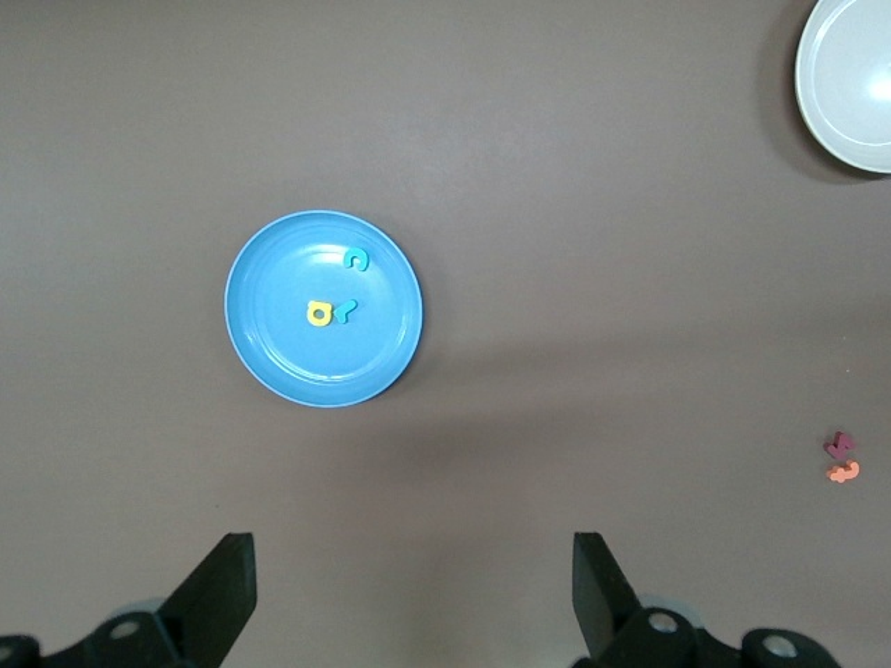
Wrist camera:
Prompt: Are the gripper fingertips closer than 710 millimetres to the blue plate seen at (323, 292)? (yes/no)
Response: yes

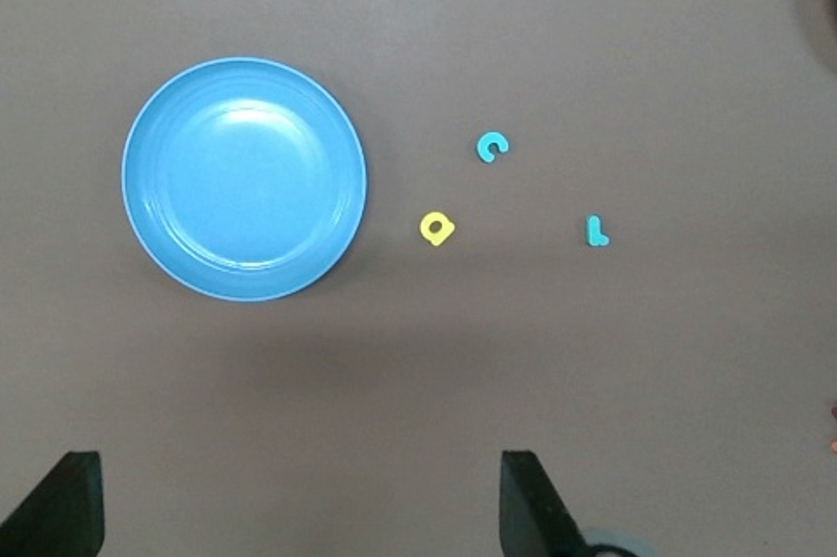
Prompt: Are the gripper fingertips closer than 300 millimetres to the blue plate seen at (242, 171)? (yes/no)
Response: no

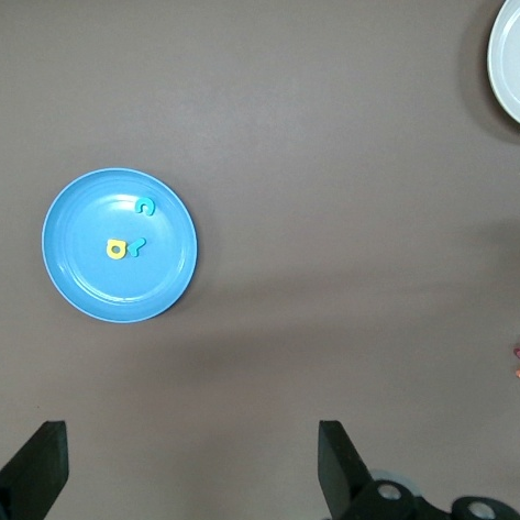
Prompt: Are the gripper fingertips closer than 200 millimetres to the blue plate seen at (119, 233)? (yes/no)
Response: no

